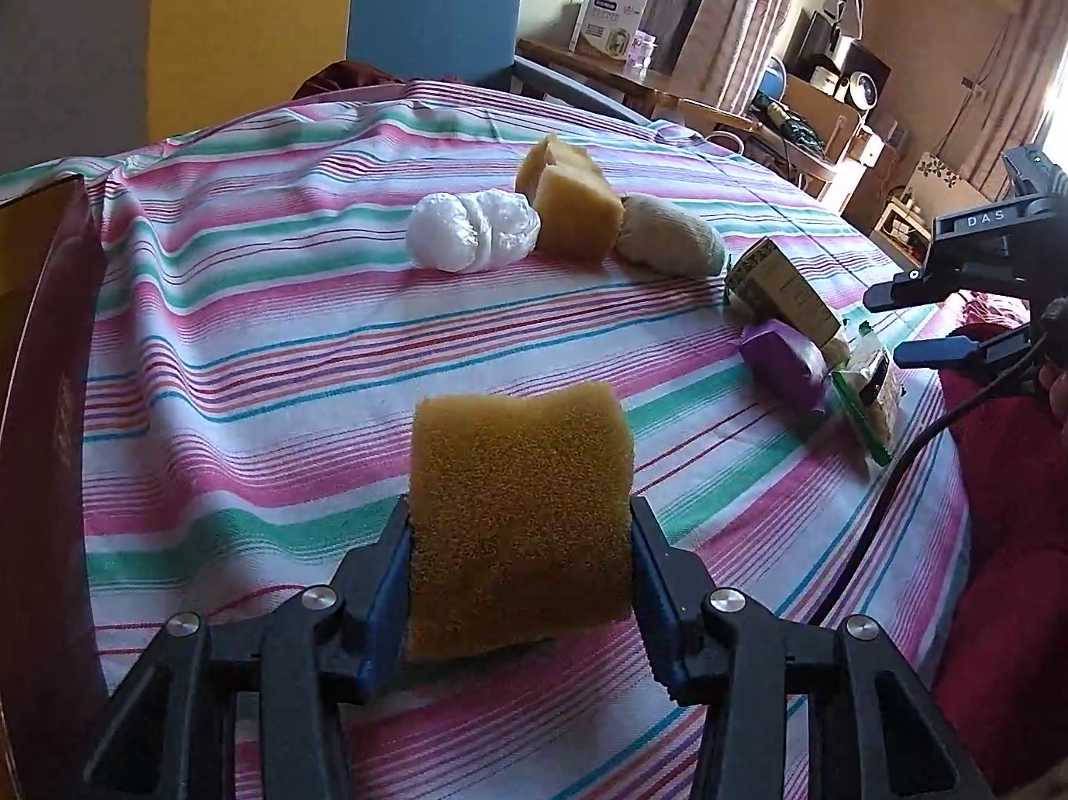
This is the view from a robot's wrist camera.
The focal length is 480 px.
After mirroring the image left-to-right, would the white plastic bag wad at (470, 228) sit to the left or right of the rolled beige sock at (668, 239)? -> Right.
If the white plastic bag wad at (470, 228) were knocked directly away from the rolled beige sock at (668, 239), would it slide toward the right or left edge of the picture? -> Left.
If the screen darkens row by row starting at the top, which of the rolled beige sock at (668, 239) or the yellow sponge at (521, 522) goes dark first? -> The rolled beige sock.
Reading the picture as a north-up map, is the yellow sponge at (521, 522) further north than the white plastic bag wad at (470, 228)? -> No.
By the rule that equal-sized things look smaller with distance, which of two equal-sized objects at these positions would seem smallest, the yellow sponge at (521, 522) or the white plastic bag wad at (470, 228)? -> The white plastic bag wad.
